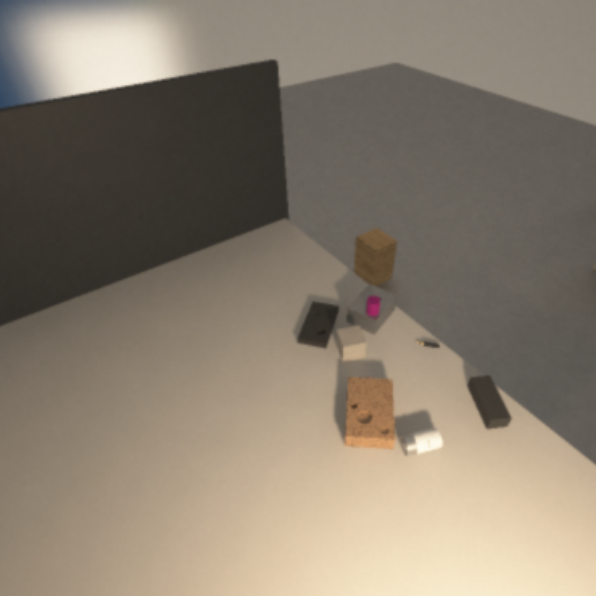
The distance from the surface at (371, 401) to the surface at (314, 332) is 8.3 inches.
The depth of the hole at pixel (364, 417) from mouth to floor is 0.3 inches.
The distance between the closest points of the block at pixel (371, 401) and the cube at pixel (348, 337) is 2.3 inches.
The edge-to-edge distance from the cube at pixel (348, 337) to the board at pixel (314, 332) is 0.7 inches.
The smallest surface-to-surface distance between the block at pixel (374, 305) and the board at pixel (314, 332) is 0.9 inches.
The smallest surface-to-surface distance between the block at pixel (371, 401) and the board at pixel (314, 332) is 4.1 inches.
